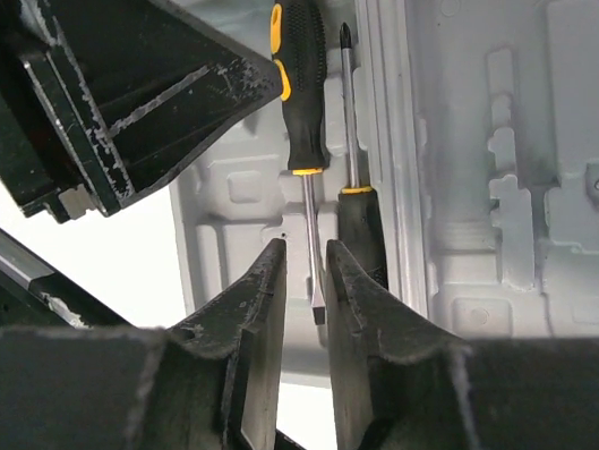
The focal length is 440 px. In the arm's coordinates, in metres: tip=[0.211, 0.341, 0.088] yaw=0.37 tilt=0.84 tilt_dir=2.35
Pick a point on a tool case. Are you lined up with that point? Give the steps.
Tool case: at (512, 50)
Where the gripper would land if lowered straight down: (356, 218)
Offset right in the picture ≈ 0.061 m
Offset up in the picture ≈ 0.074 m
Picture right, in the arm's axes = (cos(yaw), sin(yaw)) = (cos(0.37), sin(0.37)) = (0.932, 0.362)
Picture up, in the arm's axes = (-sin(yaw), cos(yaw)) = (-0.362, 0.932)
Move = offset right × picture right + offset up × picture up = 0.061 × (0.932, 0.362) + 0.074 × (-0.362, 0.932) = (0.030, 0.091) m
Target = tip + move = (0.211, 0.341) + (0.030, 0.091) = (0.241, 0.432) m
Length of the move = √(0.030² + 0.091²) = 0.096 m
Lined up (within 0.02 m)? 0.096 ≥ 0.02, so no
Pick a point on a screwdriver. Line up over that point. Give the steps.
Screwdriver: at (298, 30)
Where the gripper would land if lowered straight down: (356, 218)
Offset right in the picture ≈ -0.027 m
Offset up in the picture ≈ 0.085 m
Picture right, in the arm's axes = (cos(yaw), sin(yaw)) = (cos(0.37), sin(0.37)) = (0.932, 0.362)
Picture up, in the arm's axes = (-sin(yaw), cos(yaw)) = (-0.362, 0.932)
Move = offset right × picture right + offset up × picture up = -0.027 × (0.932, 0.362) + 0.085 × (-0.362, 0.932) = (-0.056, 0.069) m
Target = tip + move = (0.211, 0.341) + (-0.056, 0.069) = (0.155, 0.410) m
Length of the move = √((-0.056)² + 0.069²) = 0.089 m
Already lined up (within 0.02 m)? 0.089 ≥ 0.02, so no
